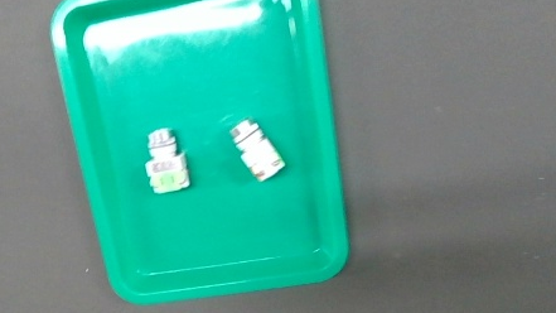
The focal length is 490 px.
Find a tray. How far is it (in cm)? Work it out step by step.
Location: (192, 52)
Edges: (77, 148), (331, 112)
Apparent size = √((331 - 77)² + (148 - 112)²) = 257 px
True size ≈ 26.3 cm
Distance from the camera = focal length · true size / apparent size = 490 · 26.3 / 257 = 50.1 cm
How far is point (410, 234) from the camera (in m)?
0.532
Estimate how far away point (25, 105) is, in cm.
53.3
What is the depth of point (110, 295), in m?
0.579
